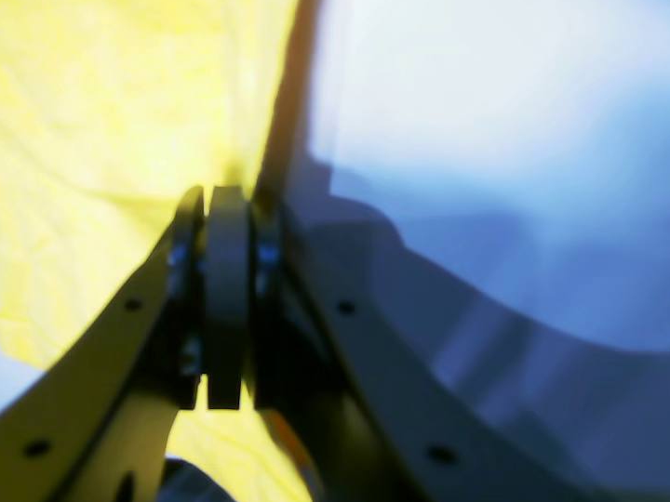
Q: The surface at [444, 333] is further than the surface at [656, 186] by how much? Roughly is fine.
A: The surface at [444, 333] is more remote from the camera than the surface at [656, 186] by 0.03 m.
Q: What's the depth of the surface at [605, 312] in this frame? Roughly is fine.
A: Measured from the camera, the surface at [605, 312] is 0.11 m away.
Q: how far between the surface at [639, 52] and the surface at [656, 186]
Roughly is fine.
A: The segment joining the surface at [639, 52] and the surface at [656, 186] has a length of 0.02 m.
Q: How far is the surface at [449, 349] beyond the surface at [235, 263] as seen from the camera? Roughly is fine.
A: Behind the surface at [235, 263], at a greater camera distance, sits the surface at [449, 349], by 0.04 m.
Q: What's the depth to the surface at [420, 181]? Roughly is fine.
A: The camera is separated from the surface at [420, 181] by 0.12 m.
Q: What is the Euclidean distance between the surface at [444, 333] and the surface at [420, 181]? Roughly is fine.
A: Taking depth into account, the surface at [444, 333] and the surface at [420, 181] are 0.04 m apart.
